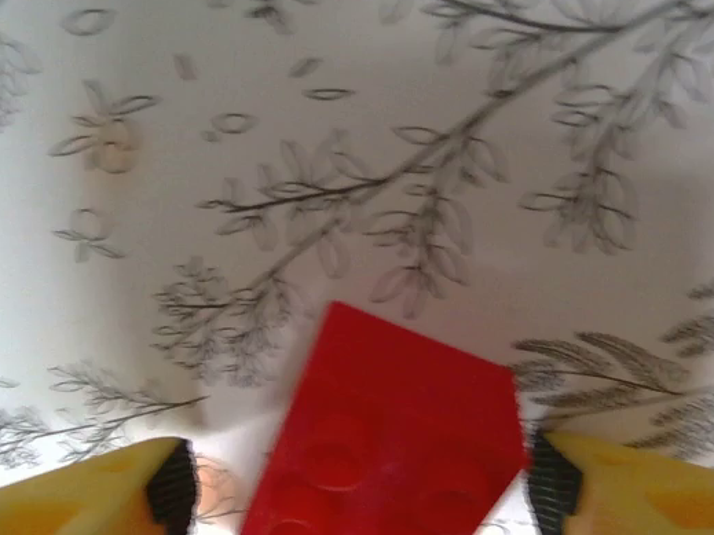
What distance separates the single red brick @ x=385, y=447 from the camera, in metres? Roughly 0.072 metres.
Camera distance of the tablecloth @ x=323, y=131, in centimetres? Looks like 7.3 centimetres.
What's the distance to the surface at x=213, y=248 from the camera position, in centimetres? The camera is 8.4 centimetres from the surface at x=213, y=248.
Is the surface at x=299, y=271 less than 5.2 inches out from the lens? yep
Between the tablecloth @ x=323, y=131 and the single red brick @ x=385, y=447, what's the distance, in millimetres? 44 millimetres or so.
